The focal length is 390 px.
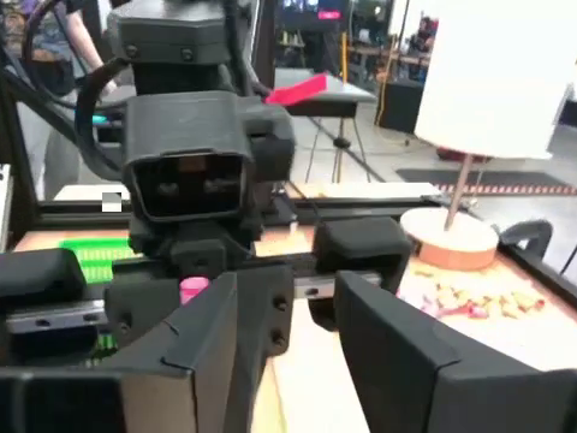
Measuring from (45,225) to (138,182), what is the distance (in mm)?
529

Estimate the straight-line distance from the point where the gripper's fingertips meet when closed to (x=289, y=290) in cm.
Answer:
5.5

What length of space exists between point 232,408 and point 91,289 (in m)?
0.089

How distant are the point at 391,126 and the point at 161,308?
4.609m

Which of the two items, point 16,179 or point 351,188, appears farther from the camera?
point 351,188

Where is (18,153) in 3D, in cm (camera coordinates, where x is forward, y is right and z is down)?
(50.7, -37.5, -8.8)

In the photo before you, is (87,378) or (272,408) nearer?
(87,378)

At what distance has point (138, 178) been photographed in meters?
0.140

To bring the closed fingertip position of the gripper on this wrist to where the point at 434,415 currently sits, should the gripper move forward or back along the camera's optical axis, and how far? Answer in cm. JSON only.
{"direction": "back", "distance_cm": 4.8}

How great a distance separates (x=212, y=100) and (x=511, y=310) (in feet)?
1.560

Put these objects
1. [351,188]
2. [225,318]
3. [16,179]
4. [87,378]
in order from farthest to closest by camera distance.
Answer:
[351,188], [16,179], [225,318], [87,378]

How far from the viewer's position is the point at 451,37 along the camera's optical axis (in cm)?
47.7

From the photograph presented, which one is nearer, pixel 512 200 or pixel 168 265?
pixel 168 265

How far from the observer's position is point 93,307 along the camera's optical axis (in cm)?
16.3

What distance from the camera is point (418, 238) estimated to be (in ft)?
1.903

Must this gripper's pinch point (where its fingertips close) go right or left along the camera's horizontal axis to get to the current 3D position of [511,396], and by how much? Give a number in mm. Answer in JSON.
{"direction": "right", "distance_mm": 25}

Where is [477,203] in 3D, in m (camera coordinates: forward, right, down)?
(2.893, 1.338, -0.089)

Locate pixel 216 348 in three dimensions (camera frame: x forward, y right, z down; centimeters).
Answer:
(7.1, -1.3, 2.4)

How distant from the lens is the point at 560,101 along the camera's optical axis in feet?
1.631

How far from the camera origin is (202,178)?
0.149m

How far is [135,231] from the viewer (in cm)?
16.6

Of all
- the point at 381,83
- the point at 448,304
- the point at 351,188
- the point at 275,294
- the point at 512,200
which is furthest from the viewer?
the point at 381,83

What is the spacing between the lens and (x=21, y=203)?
0.534 metres

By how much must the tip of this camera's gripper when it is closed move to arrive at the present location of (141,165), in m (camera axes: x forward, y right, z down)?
(0.026, -0.053, -0.037)

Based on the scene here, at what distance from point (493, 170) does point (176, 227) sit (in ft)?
13.036

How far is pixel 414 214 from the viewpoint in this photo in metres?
0.647

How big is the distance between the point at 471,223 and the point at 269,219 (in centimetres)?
31.6
